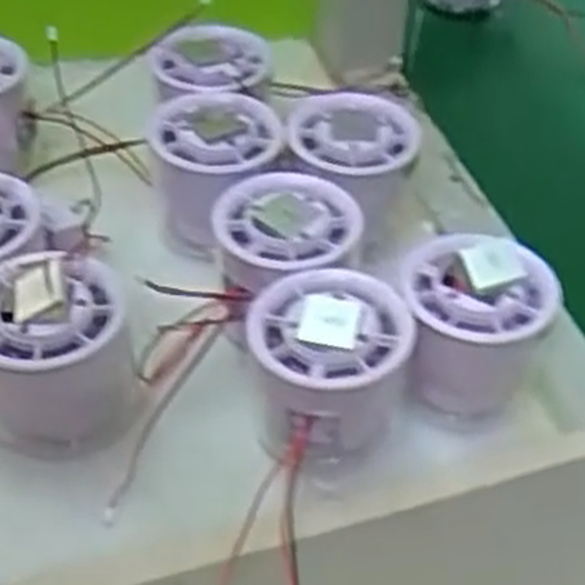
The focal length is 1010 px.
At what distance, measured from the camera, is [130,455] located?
0.38 metres

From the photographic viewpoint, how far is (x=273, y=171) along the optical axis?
16.58 inches

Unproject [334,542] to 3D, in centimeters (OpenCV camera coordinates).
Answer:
(1.5, 8.7, 34.5)

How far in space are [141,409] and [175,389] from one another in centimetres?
1.6

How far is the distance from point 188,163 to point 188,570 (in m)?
0.18

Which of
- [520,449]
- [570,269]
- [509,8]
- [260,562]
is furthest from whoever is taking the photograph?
[570,269]

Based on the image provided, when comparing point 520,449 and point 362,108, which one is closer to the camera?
point 520,449

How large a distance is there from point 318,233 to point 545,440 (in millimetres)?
118

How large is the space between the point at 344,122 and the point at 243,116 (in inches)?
1.84

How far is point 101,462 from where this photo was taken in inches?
14.90

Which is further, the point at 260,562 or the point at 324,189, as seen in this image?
the point at 324,189

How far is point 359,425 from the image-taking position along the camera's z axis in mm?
378

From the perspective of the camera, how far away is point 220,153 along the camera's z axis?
1.412 ft

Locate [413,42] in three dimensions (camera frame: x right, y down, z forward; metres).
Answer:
(0.089, -0.183, 0.748)

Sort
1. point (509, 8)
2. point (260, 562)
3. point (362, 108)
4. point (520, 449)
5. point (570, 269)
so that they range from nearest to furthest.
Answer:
point (260, 562), point (520, 449), point (362, 108), point (509, 8), point (570, 269)

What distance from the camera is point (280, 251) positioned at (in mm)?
385

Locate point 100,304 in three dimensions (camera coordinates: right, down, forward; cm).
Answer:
(-6.8, 0.4, 36.1)

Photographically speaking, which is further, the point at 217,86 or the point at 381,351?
the point at 217,86

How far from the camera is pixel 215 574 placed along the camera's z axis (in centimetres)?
33.5

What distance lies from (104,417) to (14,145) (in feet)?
0.54

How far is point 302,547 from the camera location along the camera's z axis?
0.34 metres

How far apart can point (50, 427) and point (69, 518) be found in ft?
0.14

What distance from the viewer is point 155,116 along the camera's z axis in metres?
0.46
